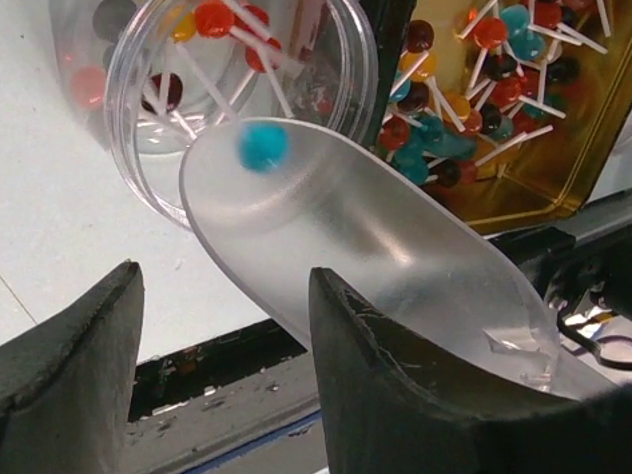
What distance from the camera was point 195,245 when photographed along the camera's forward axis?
25.1cm

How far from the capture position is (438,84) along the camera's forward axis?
0.940 feet

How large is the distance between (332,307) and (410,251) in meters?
0.064

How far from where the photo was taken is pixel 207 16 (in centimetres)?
18.6

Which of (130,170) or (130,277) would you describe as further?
(130,170)

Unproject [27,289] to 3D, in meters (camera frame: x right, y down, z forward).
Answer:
(-0.112, 0.021, 0.210)

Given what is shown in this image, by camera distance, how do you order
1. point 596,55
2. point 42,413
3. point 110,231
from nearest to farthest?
point 42,413 → point 110,231 → point 596,55

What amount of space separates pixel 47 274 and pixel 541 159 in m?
0.270

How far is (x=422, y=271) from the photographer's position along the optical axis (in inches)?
6.88

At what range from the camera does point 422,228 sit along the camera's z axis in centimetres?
17.4

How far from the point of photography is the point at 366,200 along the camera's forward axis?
171mm

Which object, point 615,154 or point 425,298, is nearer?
point 425,298

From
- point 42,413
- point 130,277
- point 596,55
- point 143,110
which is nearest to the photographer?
point 42,413

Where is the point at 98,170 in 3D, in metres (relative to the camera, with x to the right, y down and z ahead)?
(-0.081, -0.025, 0.204)

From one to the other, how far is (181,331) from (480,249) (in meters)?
0.153

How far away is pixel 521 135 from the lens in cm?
31.8

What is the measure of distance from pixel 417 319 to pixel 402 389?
0.324 ft

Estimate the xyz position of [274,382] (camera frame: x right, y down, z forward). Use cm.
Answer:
(-2.5, 8.3, 33.3)

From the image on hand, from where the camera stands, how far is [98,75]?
0.187 m

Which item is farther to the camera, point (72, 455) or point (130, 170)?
point (130, 170)

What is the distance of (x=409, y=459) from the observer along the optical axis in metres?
0.069

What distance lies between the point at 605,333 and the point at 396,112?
419mm

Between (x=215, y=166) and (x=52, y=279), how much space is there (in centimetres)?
10.0
